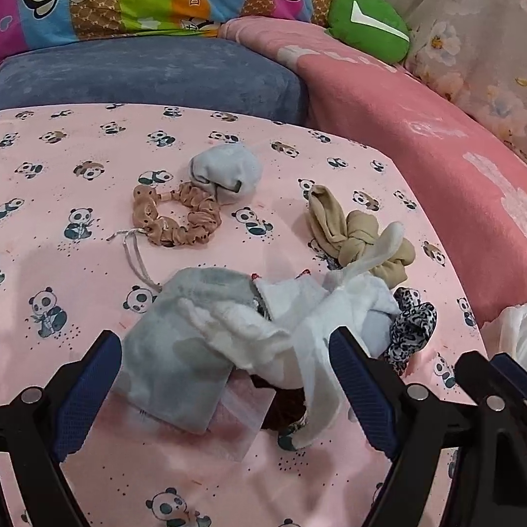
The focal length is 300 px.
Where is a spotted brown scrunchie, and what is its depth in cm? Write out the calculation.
Position in the image: (162, 230)
Endpoints: (132, 217), (218, 212)
Apparent size = sqrt((218 - 132)^2 + (217 - 212)^2) = 86 px
Real size ≈ 6.8 cm
Distance = focal length * real size / apparent size = 300 * 6.8 / 86 = 23.7 cm
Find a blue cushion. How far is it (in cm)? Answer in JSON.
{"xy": [217, 74], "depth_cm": 55.8}
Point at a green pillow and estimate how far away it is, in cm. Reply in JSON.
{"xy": [362, 18], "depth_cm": 80.2}
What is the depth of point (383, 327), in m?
0.171
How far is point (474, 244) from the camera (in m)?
0.354
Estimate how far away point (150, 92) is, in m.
0.483
